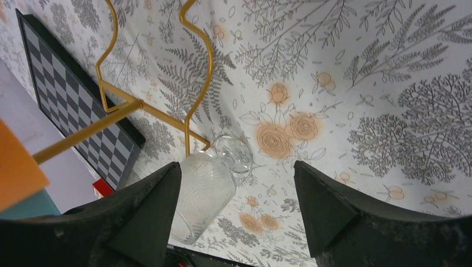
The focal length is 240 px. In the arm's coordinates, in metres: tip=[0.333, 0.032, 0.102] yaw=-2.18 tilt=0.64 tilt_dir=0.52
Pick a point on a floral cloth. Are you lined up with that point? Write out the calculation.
Floral cloth: at (339, 91)
Going straight down, the gripper lands at: (299, 102)
Error right in the image ≈ 0.031 m
Error up in the image ≈ 0.019 m
Image right, in the arm's axes = (cos(yaw), sin(yaw)) = (cos(-2.18), sin(-2.18)) = (-0.572, -0.820)
Image up, in the arm's axes = (-sin(yaw), cos(yaw)) = (0.820, -0.572)
Move = error right * image right + error up * image up = 0.031 * (-0.572, -0.820) + 0.019 * (0.820, -0.572) = (-0.002, -0.036) m
Target = tip + move = (0.333, 0.032) + (-0.002, -0.036) = (0.331, -0.004) m
Length of the move = sqrt((-0.002)^2 + (-0.036)^2) = 0.036 m
Lined up (within 0.02 m)? 0.036 >= 0.02, so no
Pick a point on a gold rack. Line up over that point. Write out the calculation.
Gold rack: at (118, 111)
Going straight down, the gripper lands at: (299, 102)
Error right in the image ≈ -0.170 m
Error up in the image ≈ -0.024 m
Image right, in the arm's axes = (cos(yaw), sin(yaw)) = (cos(-2.18), sin(-2.18)) = (-0.572, -0.820)
Image up, in the arm's axes = (-sin(yaw), cos(yaw)) = (0.820, -0.572)
Move = error right * image right + error up * image up = -0.170 * (-0.572, -0.820) + (-0.024) * (0.820, -0.572) = (0.078, 0.153) m
Target = tip + move = (0.333, 0.032) + (0.078, 0.153) = (0.411, 0.185) m
Length of the move = sqrt(0.078^2 + 0.153^2) = 0.172 m
Already lined up (within 0.02 m)? 0.172 >= 0.02, so no
